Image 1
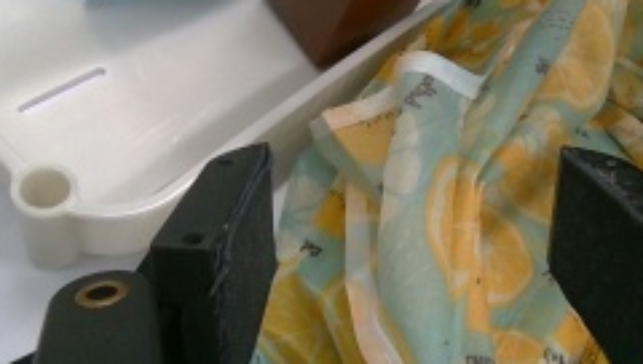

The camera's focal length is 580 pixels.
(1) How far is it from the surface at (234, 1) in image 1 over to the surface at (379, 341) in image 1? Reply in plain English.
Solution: My estimate is 191 millimeters.
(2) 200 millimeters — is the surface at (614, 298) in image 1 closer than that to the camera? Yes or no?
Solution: yes
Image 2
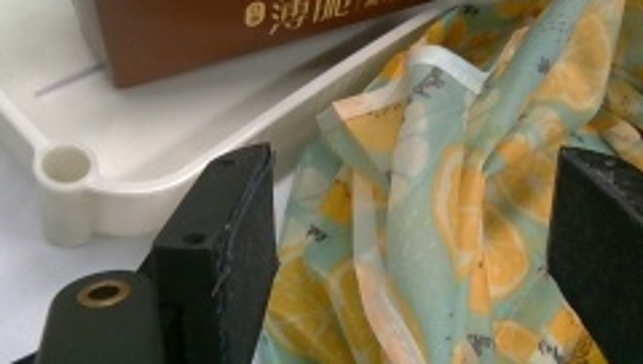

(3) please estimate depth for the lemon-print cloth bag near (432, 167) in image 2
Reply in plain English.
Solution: Its depth is about 159 millimeters.
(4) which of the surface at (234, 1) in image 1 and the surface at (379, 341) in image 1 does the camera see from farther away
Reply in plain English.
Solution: The surface at (234, 1) in image 1 is more distant.
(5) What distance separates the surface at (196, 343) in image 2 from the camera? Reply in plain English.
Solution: Maybe 77 millimeters.
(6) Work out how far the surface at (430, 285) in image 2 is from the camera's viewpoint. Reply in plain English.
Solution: Looks like 143 millimeters.
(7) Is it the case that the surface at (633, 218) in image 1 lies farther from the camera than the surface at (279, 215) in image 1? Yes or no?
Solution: no
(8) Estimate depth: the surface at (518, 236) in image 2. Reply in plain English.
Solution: The depth is 260 millimeters.
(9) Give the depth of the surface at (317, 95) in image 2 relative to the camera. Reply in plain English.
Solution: The surface at (317, 95) in image 2 sits about 216 millimeters away.
